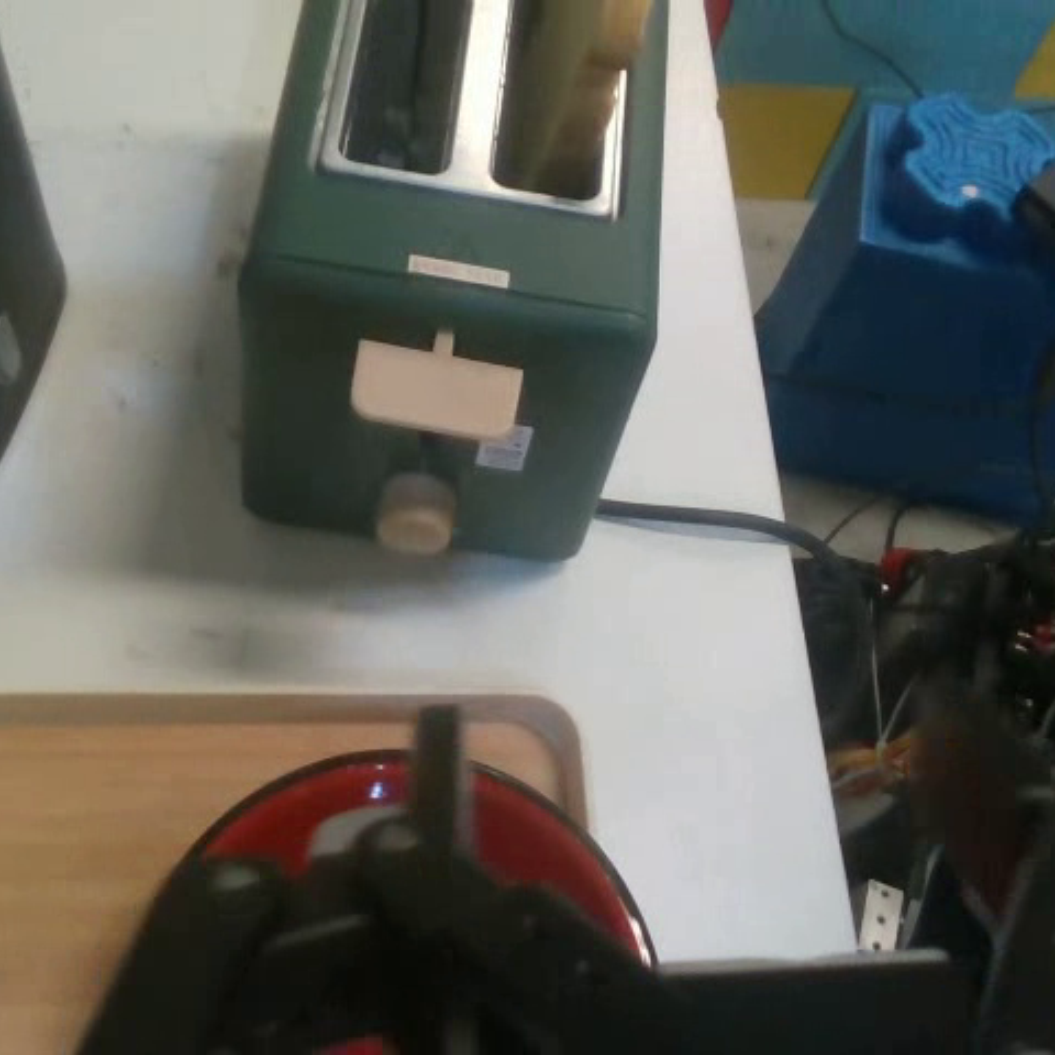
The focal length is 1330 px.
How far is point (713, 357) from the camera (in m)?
0.592
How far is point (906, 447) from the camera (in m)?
1.157
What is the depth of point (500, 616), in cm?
51.3
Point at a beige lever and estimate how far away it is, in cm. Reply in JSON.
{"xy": [440, 394], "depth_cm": 39.0}
